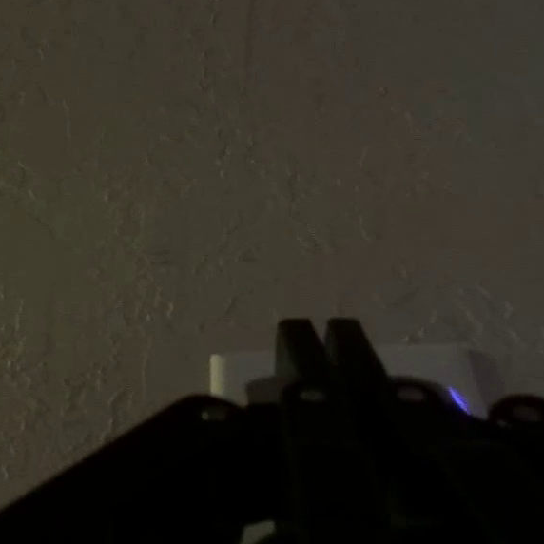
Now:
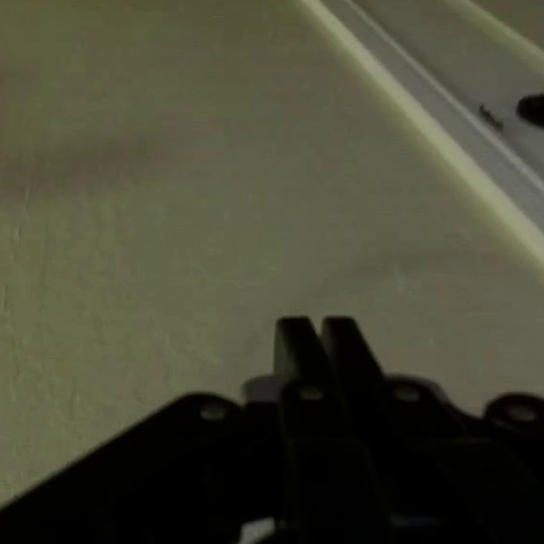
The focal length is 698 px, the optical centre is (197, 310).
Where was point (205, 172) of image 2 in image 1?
out of view
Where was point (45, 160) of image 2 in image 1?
out of view
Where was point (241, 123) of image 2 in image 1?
out of view
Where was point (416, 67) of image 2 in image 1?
out of view
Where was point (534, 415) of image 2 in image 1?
on the gripper
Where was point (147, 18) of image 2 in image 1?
out of view
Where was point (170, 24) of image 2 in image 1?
out of view
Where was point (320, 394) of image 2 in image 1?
on the gripper
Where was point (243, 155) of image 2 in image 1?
out of view
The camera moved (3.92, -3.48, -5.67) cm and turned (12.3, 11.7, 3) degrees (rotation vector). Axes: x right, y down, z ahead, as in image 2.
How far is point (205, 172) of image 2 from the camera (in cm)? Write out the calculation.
In image 1: out of view, so can't triangulate
Estimated depth ≈ 51.0 cm
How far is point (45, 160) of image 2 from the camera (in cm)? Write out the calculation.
In image 1: out of view, so can't triangulate
Estimated depth ≈ 50.6 cm
